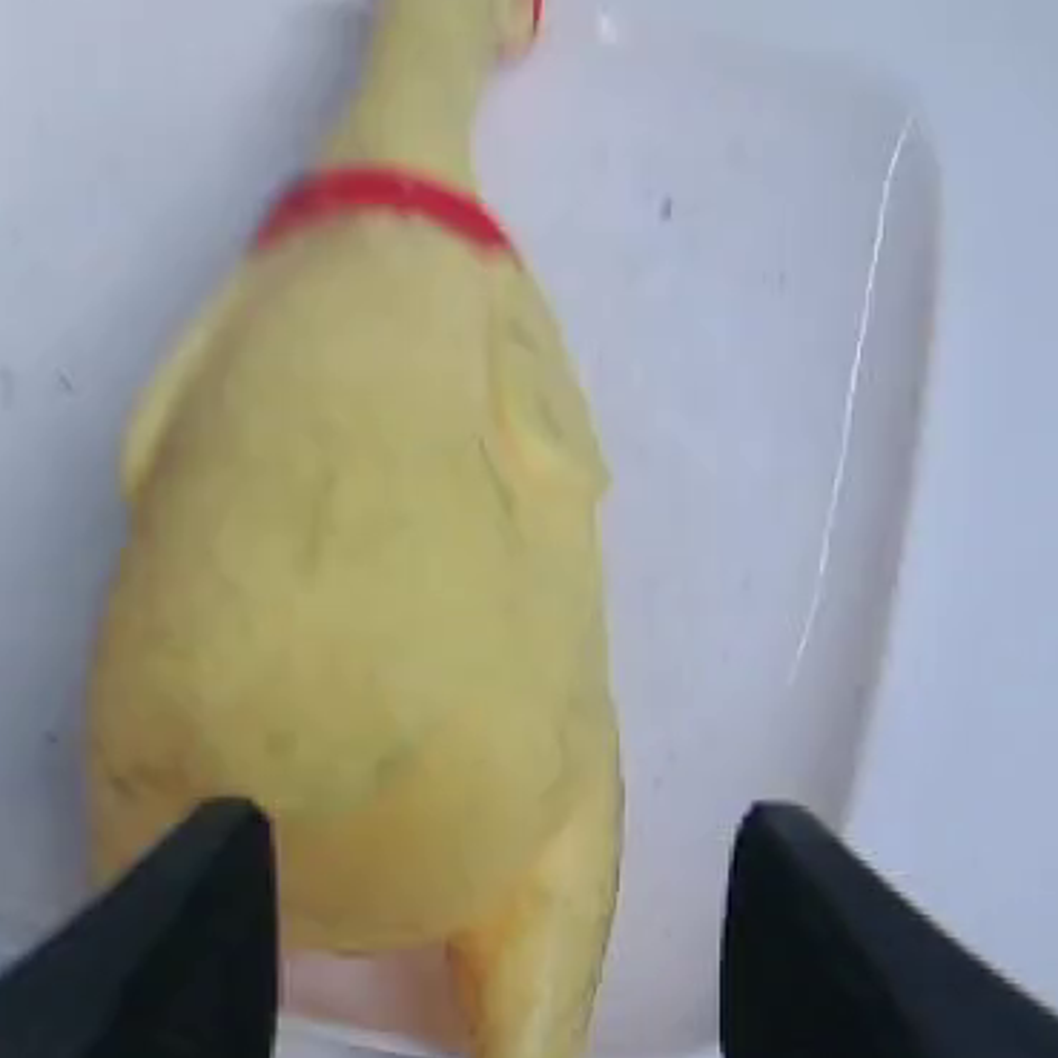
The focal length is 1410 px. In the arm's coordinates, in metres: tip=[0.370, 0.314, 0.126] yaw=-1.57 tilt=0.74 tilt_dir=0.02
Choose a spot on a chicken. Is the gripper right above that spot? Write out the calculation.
Chicken: pixel (356, 637)
Where the gripper would land: (492, 1041)
Error right in the picture ≈ -0.018 m
Error up in the picture ≈ 0.046 m
Picture right, in the arm's axes = (cos(yaw), sin(yaw)) = (cos(-1.57), sin(-1.57)) = (0.001, -1.000)
Picture up, in the arm's axes = (-sin(yaw), cos(yaw)) = (1.000, 0.001)
Move = error right × picture right + error up × picture up = -0.018 × (0.001, -1.000) + 0.046 × (1.000, 0.001) = (0.046, 0.018) m
New position = tip + move = (0.370, 0.314) + (0.046, 0.018) = (0.416, 0.332) m
Length of the move = √(0.046² + 0.018²) = 0.049 m
Lined up (within 0.02 m)? 0.049 ≥ 0.02, so no
